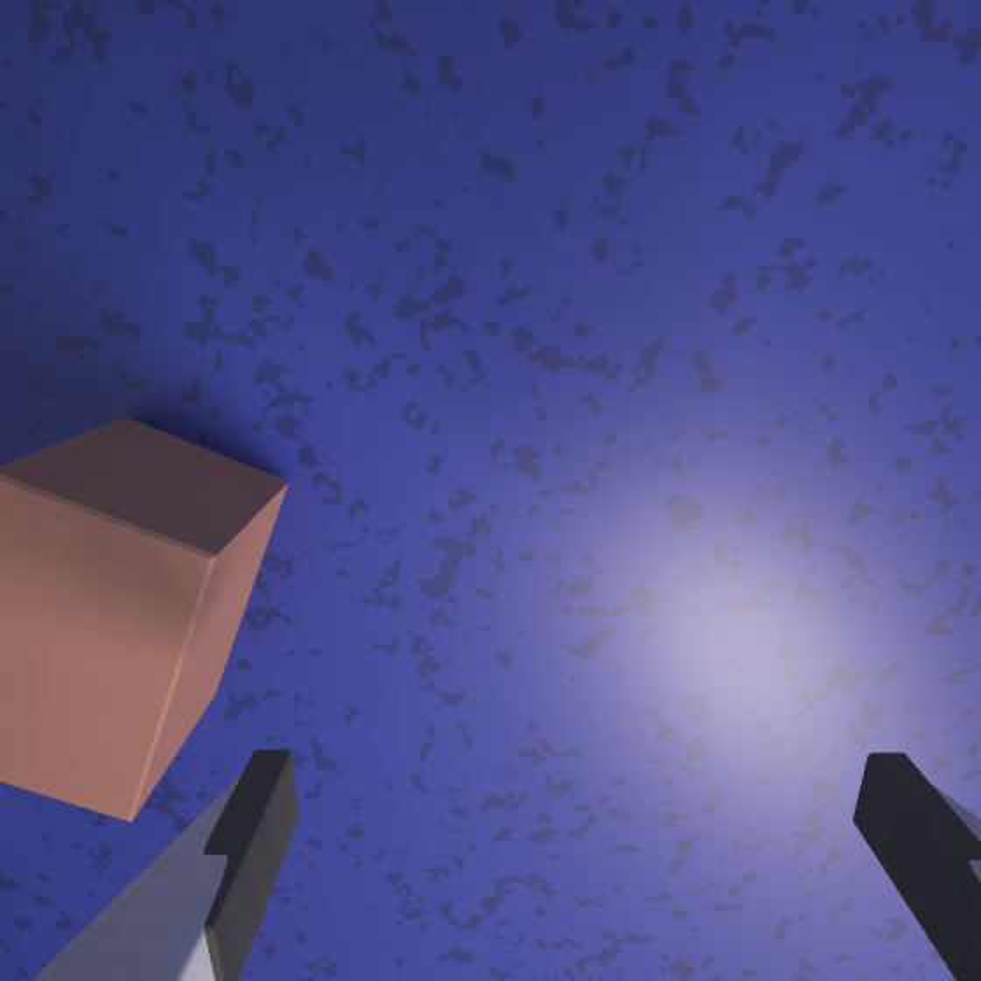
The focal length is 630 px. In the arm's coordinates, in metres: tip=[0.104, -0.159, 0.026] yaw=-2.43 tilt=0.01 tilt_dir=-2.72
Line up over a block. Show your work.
Block: pixel (119, 605)
Going straight down, the gripper lands at: (542, 586)
Offset right in the picture ≈ -0.069 m
Offset up in the picture ≈ 0.017 m, ignoring height (the point only appears below the landing spot because of the viewpoint)
Picture right, in the arm's axes = (cos(yaw), sin(yaw)) = (cos(-2.43), sin(-2.43)) = (-0.757, -0.653)
Picture up, in the arm's axes = (-sin(yaw), cos(yaw)) = (0.653, -0.757)
Move = offset right * picture right + offset up * picture up = -0.069 * (-0.757, -0.653) + 0.017 * (0.653, -0.757) = (0.063, 0.032) m
New position = tip + move = (0.104, -0.159) + (0.063, 0.032) = (0.167, -0.127) m
Length of the move = sqrt(0.063^2 + 0.032^2) = 0.071 m
Lined up before the move (within 0.02 m)? 0.071 >= 0.02, so no
